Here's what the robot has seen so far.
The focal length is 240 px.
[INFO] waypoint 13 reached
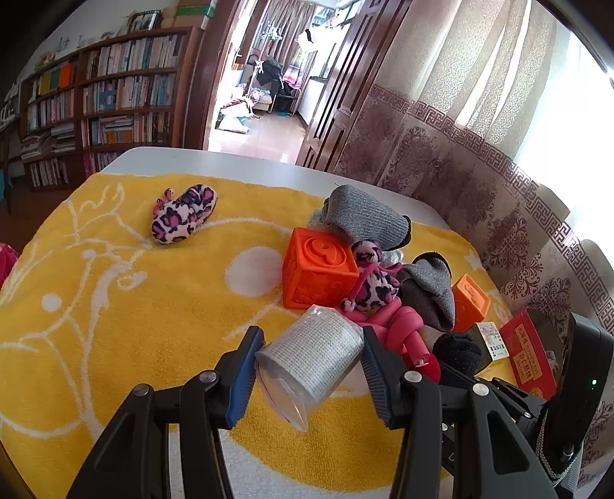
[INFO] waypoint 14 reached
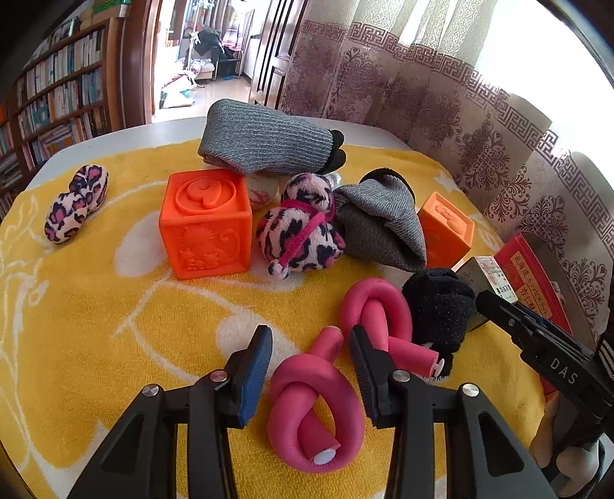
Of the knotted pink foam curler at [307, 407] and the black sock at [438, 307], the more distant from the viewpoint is the black sock.
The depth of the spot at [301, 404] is 0.10 m.
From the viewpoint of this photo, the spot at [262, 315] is 0.14 m away.
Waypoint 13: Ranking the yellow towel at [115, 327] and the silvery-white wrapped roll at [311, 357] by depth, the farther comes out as the yellow towel.
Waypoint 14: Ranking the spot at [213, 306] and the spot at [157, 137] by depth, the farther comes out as the spot at [157, 137].
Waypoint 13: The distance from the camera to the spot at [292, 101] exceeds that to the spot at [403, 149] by 3.01 m.
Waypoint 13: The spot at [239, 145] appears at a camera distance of 2.22 m.
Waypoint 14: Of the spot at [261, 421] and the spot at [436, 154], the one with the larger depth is the spot at [436, 154].
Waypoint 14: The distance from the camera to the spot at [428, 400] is 0.06 m.
